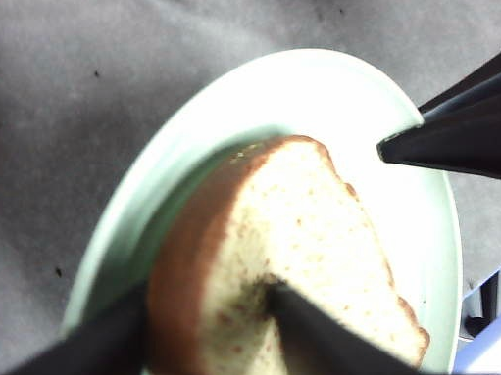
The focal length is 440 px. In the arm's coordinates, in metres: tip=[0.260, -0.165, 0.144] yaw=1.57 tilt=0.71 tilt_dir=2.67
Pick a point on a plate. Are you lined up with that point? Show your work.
Plate: at (327, 96)
Where the gripper would land, going straight down: (213, 289)
Offset right in the image ≈ 0.052 m
Offset up in the image ≈ 0.077 m
Image right, in the arm's axes = (cos(yaw), sin(yaw)) = (cos(1.57), sin(1.57)) = (0.001, 1.000)
Image up, in the arm's axes = (-sin(yaw), cos(yaw)) = (-1.000, 0.001)
Move = offset right × image right + offset up × image up = 0.052 × (0.001, 1.000) + 0.077 × (-1.000, 0.001) = (-0.077, 0.052) m
Target = tip + move = (0.260, -0.165) + (-0.077, 0.052) = (0.183, -0.113) m
Distance to move = √((-0.077)² + 0.052²) = 0.093 m
Lined up (within 0.02 m)? 0.093 ≥ 0.02, so no
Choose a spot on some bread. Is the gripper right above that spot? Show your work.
Bread: at (273, 214)
Where the gripper would land, going straight down: (213, 289)
Offset right in the image ≈ 0.012 m
Offset up in the image ≈ 0.020 m
Image right, in the arm's axes = (cos(yaw), sin(yaw)) = (cos(1.57), sin(1.57)) = (0.001, 1.000)
Image up, in the arm's axes = (-sin(yaw), cos(yaw)) = (-1.000, 0.001)
Move = offset right × image right + offset up × image up = 0.012 × (0.001, 1.000) + 0.020 × (-1.000, 0.001) = (-0.020, 0.012) m
Target = tip + move = (0.260, -0.165) + (-0.020, 0.012) = (0.240, -0.153) m
Distance to move = √((-0.020)² + 0.012²) = 0.023 m
Lined up (within 0.02 m)? 0.023 ≥ 0.02, so no
